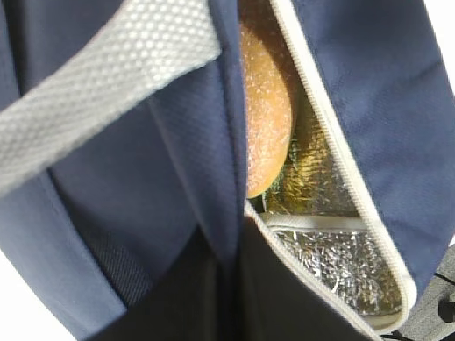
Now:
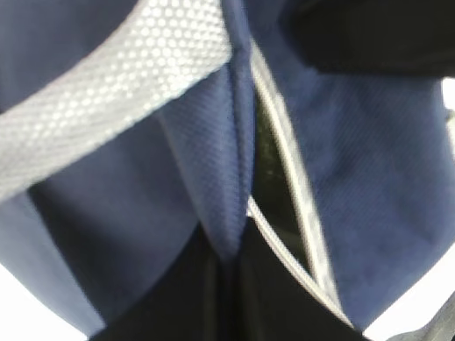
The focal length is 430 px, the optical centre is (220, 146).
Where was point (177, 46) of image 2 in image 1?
moved
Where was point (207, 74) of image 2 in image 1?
moved
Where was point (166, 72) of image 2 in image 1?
moved
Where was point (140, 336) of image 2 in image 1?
on the gripper
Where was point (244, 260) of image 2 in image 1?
on the gripper
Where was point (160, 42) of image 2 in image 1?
moved
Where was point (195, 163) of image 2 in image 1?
moved
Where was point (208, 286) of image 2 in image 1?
on the gripper
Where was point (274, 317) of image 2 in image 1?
on the gripper
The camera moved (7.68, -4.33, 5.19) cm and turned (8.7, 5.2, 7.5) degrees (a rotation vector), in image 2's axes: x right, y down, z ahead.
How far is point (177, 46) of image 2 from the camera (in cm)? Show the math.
Match in image 1: it moved, so can't triangulate
Estimated depth ≈ 9.2 cm
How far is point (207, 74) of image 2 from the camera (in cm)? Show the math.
Match in image 1: it moved, so can't triangulate
Estimated depth ≈ 9.5 cm
